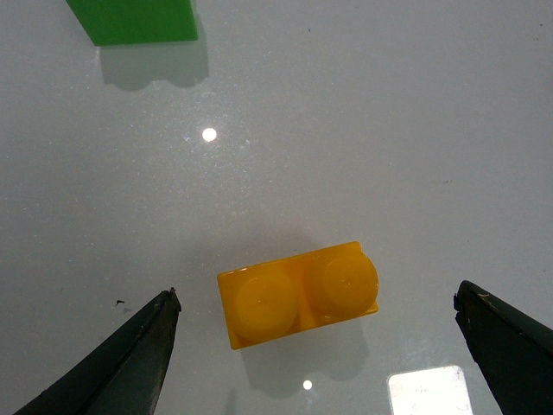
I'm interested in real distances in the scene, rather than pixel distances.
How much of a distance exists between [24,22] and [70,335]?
193 mm

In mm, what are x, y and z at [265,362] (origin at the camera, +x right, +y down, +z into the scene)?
(-5, 76, 173)

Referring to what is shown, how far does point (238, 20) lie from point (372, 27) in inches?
3.54

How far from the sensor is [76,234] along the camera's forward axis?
0.603 ft

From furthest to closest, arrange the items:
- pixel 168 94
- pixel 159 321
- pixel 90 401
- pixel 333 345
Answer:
pixel 168 94 → pixel 333 345 → pixel 159 321 → pixel 90 401

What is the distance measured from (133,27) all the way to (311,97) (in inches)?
4.40

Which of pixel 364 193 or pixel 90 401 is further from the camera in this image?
pixel 364 193

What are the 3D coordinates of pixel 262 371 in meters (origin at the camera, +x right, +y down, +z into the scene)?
(-0.007, 0.080, 0.172)

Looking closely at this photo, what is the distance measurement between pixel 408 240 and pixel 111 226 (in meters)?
0.164

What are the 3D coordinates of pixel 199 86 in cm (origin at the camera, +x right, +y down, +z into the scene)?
(-4.7, -7.7, 21.0)

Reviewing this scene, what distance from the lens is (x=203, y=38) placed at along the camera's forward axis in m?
0.219

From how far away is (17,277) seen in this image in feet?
0.581

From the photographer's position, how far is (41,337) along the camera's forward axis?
0.560ft

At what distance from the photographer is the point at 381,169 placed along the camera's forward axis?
204 millimetres

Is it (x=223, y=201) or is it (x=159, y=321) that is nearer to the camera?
(x=159, y=321)

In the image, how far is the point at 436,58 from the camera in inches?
8.94

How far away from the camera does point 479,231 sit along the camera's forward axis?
20.0 centimetres

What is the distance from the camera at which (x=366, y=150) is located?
20.6cm

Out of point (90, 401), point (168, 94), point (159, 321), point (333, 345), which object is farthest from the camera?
point (168, 94)

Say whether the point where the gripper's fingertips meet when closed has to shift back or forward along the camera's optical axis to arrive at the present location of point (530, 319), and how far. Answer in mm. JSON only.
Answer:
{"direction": "back", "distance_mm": 21}

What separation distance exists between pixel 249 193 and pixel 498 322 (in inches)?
5.38

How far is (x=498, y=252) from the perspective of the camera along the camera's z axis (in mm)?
197

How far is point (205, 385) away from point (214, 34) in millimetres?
206

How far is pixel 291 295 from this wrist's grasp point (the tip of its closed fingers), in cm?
2.5

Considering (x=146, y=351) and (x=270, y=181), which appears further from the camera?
(x=270, y=181)

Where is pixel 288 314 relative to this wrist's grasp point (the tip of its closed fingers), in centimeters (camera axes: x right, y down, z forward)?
(-0.5, 1.5, 2.0)

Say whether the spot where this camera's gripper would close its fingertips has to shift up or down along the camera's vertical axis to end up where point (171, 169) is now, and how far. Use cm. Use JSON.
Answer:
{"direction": "up", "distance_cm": 4.5}
